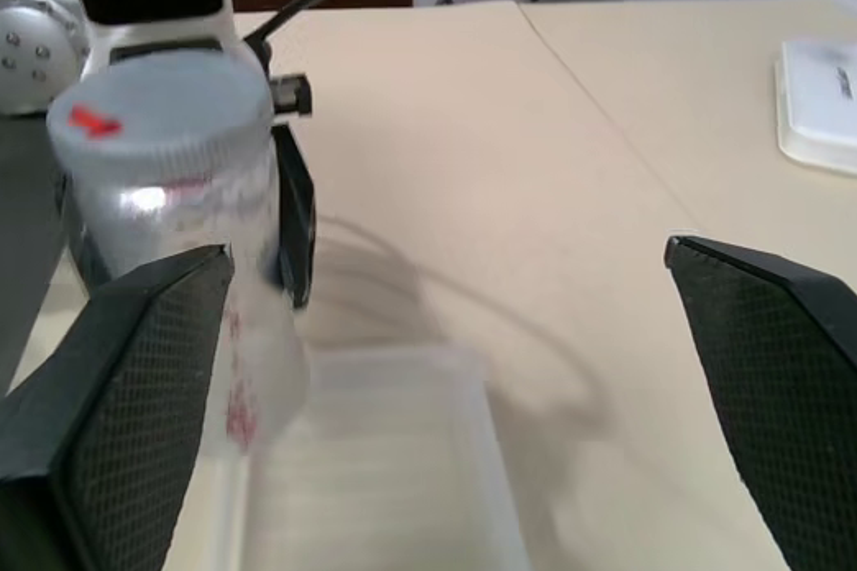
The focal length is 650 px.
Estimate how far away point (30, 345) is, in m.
0.305
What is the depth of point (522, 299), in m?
0.341
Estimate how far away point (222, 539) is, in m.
0.237
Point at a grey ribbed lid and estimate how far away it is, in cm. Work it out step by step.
Location: (163, 115)
Opposite edges: (49, 134), (270, 100)
Span in the image = √((270 - 49)² + (134 - 100)²) = 224 px
Real span ≈ 4.6 cm
Depth = focal length × real span / span in the image = 650 × 4.6 / 224 = 13.3 cm
